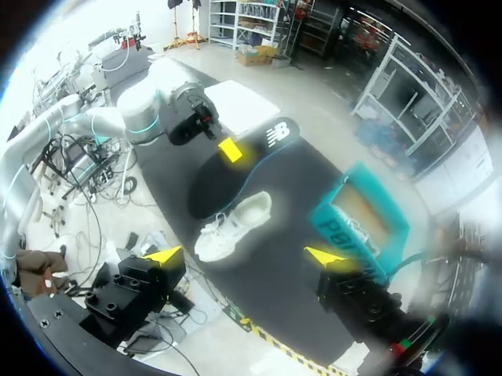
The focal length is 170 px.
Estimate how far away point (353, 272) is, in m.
0.06
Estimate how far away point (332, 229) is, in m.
0.49
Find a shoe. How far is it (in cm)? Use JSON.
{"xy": [233, 228], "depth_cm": 41.4}
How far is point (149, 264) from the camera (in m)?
0.07
